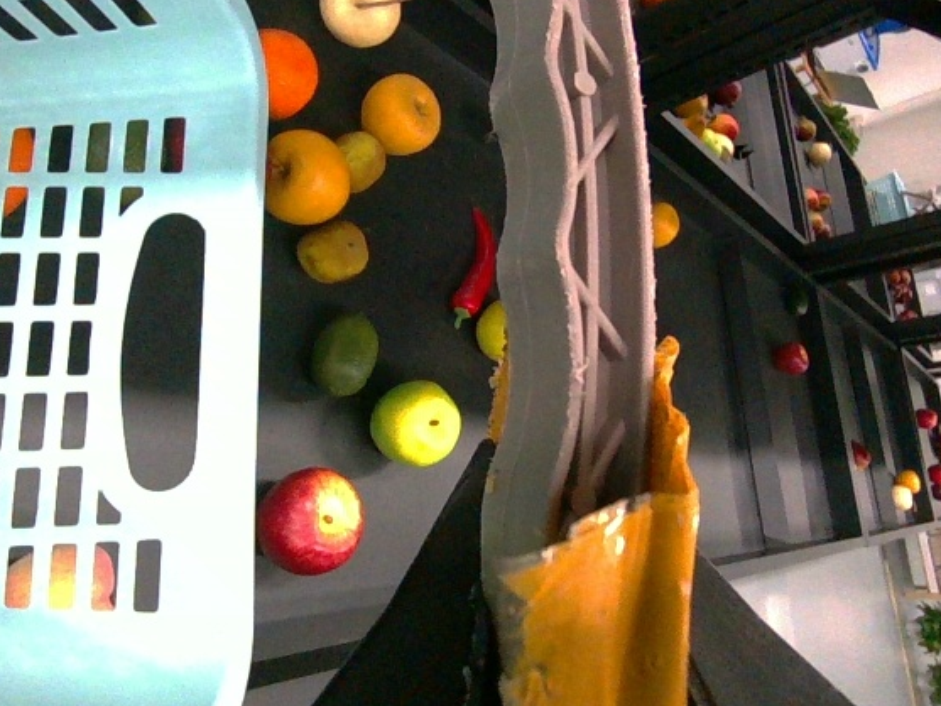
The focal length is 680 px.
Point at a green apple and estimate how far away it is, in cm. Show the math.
Position in the image: (416, 423)
Opposite edges: (380, 448), (452, 400)
Span in the image = sqrt((452 - 380)^2 + (448 - 400)^2) = 87 px
Real span: about 7.5 cm
Distance from the camera = focal length * real span / span in the image = 680 * 7.5 / 87 = 58.6 cm
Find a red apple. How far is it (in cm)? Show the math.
Position in the image: (310, 517)
Opposite edges: (310, 468), (310, 575)
Span in the image = 575 - 468 = 107 px
Real span: about 7.6 cm
Distance from the camera = focal length * real span / span in the image = 680 * 7.6 / 107 = 48.3 cm
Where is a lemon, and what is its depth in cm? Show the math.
Position in the image: (333, 250)
Opposite edges: (304, 268), (363, 238)
Span in the image = sqrt((363 - 304)^2 + (268 - 238)^2) = 66 px
Real span: about 5.9 cm
Distance from the camera = focal length * real span / span in the image = 680 * 5.9 / 66 = 60.8 cm
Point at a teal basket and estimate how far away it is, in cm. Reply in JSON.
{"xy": [103, 98], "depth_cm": 27.2}
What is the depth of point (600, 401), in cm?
7.1
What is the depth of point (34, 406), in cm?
27.5
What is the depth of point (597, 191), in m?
0.074
